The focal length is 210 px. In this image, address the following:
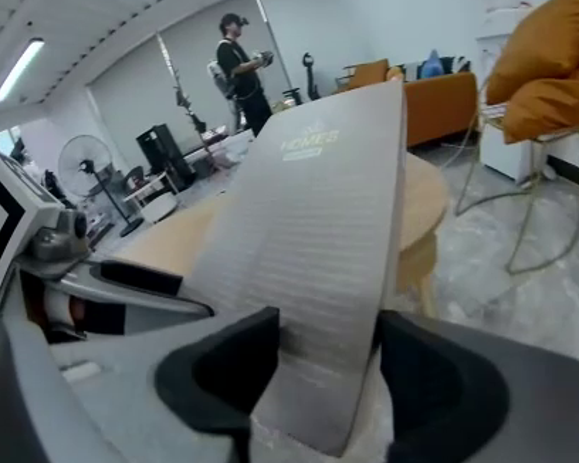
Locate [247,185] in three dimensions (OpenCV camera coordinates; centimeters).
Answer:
(-3.1, -3.3, 15.5)

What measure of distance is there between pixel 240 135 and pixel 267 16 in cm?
223.4

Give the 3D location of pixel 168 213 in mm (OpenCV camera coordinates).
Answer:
(-1658, -215, 2823)

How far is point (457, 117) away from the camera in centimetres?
119.4

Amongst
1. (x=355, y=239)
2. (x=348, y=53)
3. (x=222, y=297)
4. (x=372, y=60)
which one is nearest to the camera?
(x=355, y=239)

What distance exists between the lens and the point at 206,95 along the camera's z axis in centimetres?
363.2

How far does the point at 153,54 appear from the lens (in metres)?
3.089

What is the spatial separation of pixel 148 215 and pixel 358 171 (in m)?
3.258

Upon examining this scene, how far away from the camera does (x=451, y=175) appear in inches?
47.58

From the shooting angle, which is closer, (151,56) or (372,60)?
(372,60)

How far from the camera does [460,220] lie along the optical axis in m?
0.936

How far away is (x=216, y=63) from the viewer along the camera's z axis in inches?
72.61

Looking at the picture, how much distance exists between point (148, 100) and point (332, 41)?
12.155ft

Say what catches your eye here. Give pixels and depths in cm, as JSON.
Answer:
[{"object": "book", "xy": [314, 225], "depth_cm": 11.7}]

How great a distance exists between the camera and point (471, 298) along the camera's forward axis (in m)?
0.663

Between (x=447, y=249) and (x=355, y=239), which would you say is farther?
(x=447, y=249)

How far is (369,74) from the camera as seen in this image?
2.294m

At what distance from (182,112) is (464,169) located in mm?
4663
